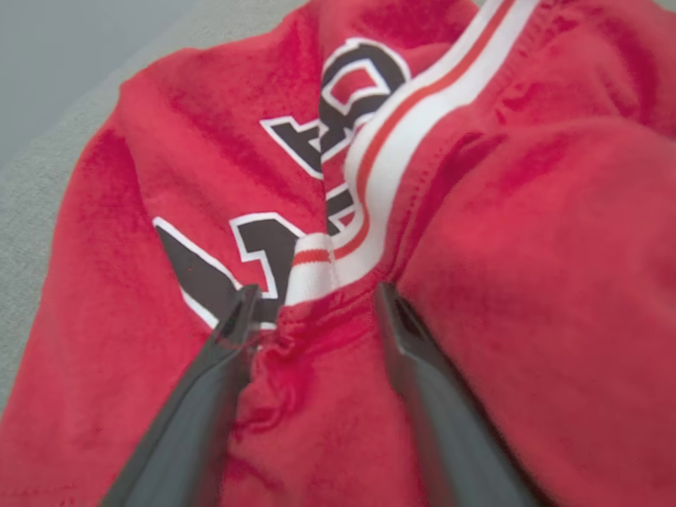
How far apart are the surface at (36, 172) and the surface at (6, 377) in real space, point to point? Answer in mm.
Answer:
Around 116 mm.
Estimate the true distance between the surface at (44, 105) and the surface at (293, 158). Answer in mm.
Answer:
Roughly 542 mm in a straight line.
How far is the surface at (243, 20) to the surface at (268, 163)? Answer in mm.
Answer:
~196 mm
From where the camera is, is the surface at (293, 158) the more distant one compared to the surface at (36, 172)?
Answer:
nope
From the camera's point of view, which is nearer: the surface at (103, 28) or the surface at (6, 377)?
Answer:
The surface at (6, 377) is closer to the camera.
Depth estimate for the surface at (243, 20), please. Answer in mm.
Answer:
It's roughly 261 mm from the lens.
